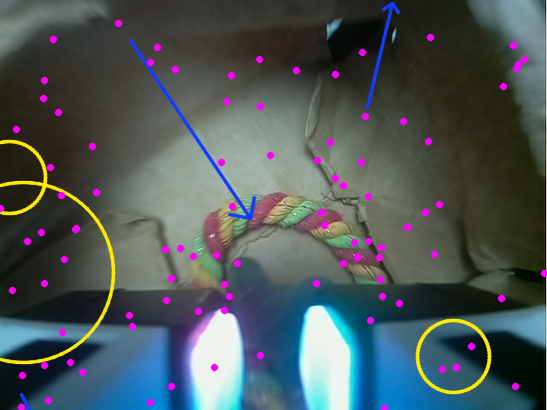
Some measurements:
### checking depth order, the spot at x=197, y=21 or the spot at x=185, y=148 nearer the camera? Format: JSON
{"result": "spot at x=197, y=21"}

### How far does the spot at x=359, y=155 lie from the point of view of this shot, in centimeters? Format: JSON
{"result_cm": 16.3}

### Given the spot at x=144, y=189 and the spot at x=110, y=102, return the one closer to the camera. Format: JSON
{"result": "spot at x=110, y=102"}

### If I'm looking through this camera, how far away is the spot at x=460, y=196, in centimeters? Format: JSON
{"result_cm": 14.9}

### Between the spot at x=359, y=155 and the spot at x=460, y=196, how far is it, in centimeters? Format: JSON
{"result_cm": 6.0}

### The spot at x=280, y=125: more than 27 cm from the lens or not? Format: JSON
{"result": false}

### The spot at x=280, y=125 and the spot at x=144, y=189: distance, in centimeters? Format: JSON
{"result_cm": 8.6}

